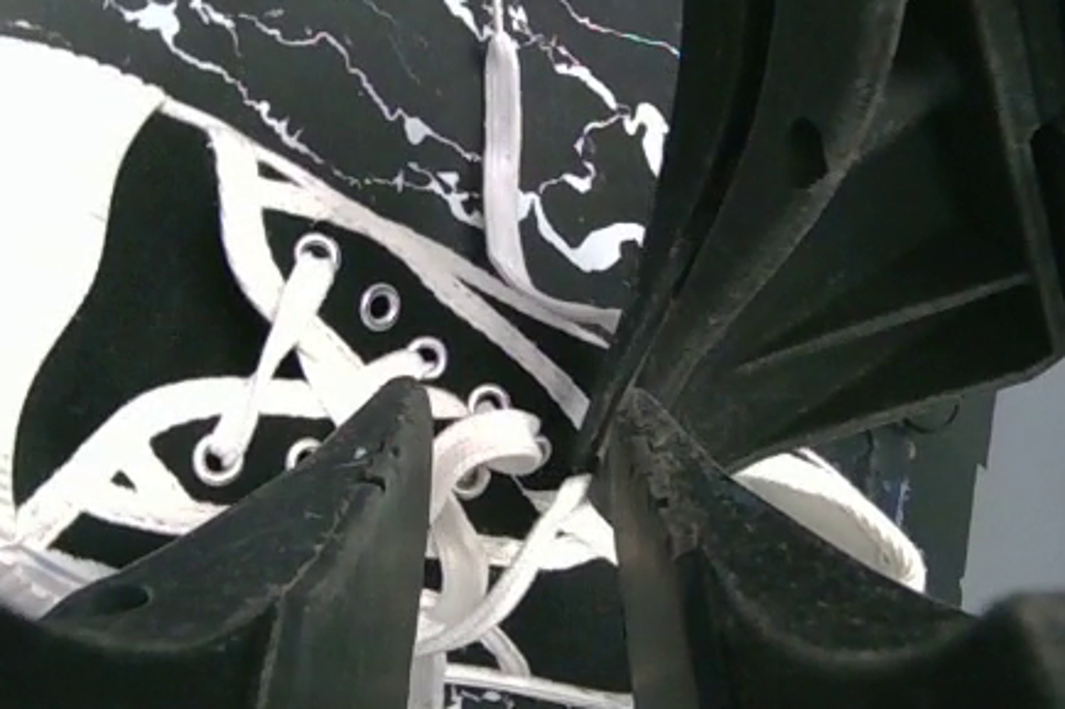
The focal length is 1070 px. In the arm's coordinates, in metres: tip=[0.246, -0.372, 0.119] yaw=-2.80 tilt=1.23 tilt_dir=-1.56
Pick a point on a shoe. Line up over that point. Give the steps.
Shoe: pixel (57, 310)
Where the gripper would land: (195, 440)
Gap right in the image ~ -0.044 m
Gap up in the image ~ 0.017 m
Image right, in the arm's axes = (cos(yaw), sin(yaw)) = (cos(-2.80), sin(-2.80)) = (-0.942, -0.335)
Image up, in the arm's axes = (-sin(yaw), cos(yaw)) = (0.335, -0.942)
Move = gap right * image right + gap up * image up = -0.044 * (-0.942, -0.335) + 0.017 * (0.335, -0.942) = (0.047, -0.001) m
Target = tip + move = (0.246, -0.372) + (0.047, -0.001) = (0.293, -0.373) m
Distance to move = sqrt(0.047**2 + (-0.001)**2) = 0.047 m
Lined up already (within 0.02 m)? 0.047 >= 0.02, so no
